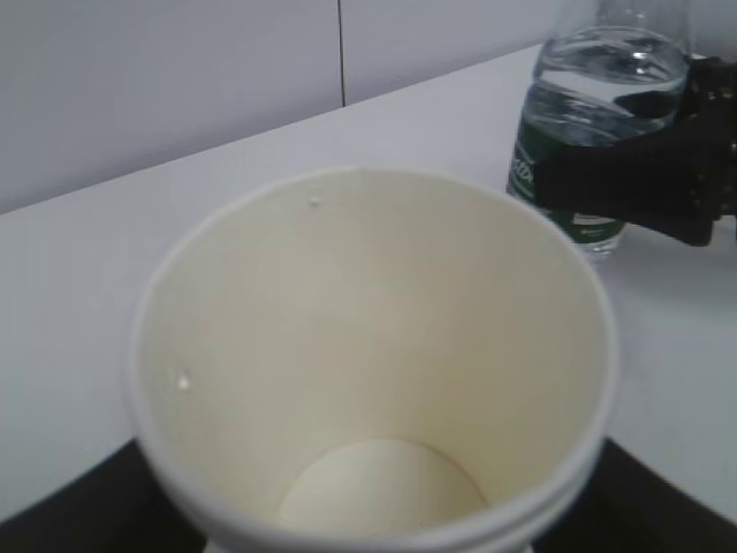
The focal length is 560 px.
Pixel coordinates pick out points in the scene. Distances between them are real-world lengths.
line length pixel <676, 433> to pixel <629, 341>: 2.1 inches
line length pixel <15, 368> to pixel <55, 159>: 6.8 inches
line length pixel <35, 260> to pixel <66, 198>: 2.4 inches
proximity winner pixel <55, 159> vs pixel <629, 341>: Pixel <629, 341>
depth to pixel <676, 433>: 9.4 inches
